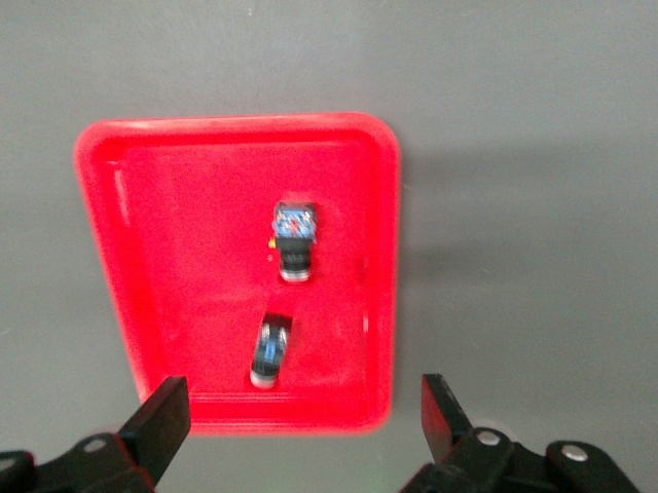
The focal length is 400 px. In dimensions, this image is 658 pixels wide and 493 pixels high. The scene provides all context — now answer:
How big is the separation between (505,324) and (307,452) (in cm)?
27.2

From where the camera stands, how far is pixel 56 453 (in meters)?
0.48

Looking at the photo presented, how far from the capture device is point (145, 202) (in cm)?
35.5

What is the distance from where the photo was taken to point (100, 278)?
38.8 cm

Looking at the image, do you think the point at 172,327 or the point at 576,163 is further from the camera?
the point at 172,327

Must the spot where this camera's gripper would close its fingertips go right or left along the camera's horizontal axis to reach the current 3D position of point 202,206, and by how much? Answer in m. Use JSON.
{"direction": "left", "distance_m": 0.106}

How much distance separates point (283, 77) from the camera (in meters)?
0.32

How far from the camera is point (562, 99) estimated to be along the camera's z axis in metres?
0.32

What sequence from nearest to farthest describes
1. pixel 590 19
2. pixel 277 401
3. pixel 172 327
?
pixel 590 19 → pixel 172 327 → pixel 277 401

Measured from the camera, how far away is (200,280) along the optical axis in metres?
0.39

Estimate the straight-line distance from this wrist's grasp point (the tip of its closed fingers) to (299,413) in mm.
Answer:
295

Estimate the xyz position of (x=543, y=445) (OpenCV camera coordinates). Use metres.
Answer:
(0.245, 0.226, 0.459)

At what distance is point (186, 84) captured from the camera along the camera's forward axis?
31.8 centimetres

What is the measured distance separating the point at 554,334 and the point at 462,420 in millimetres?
342

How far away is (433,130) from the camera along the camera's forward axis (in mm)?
328

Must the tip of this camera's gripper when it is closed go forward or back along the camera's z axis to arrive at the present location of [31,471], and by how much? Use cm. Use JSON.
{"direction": "back", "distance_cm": 6.5}

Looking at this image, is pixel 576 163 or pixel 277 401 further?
pixel 277 401

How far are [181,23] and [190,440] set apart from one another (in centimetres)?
43.5

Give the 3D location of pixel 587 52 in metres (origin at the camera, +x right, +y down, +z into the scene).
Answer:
(0.196, -0.152, 0.303)

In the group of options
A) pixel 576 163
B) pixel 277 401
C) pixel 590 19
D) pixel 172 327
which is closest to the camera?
pixel 590 19

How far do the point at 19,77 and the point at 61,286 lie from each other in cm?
19.0

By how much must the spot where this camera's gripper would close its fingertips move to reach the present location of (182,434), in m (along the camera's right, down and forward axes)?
(-0.044, 0.005, -0.020)

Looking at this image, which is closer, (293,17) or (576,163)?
(293,17)

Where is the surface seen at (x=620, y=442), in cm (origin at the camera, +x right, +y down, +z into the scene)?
(33.1, 22.0, 45.4)

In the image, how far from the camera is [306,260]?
0.36 m

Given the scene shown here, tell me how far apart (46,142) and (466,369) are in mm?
451

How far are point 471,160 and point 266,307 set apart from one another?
0.766 feet
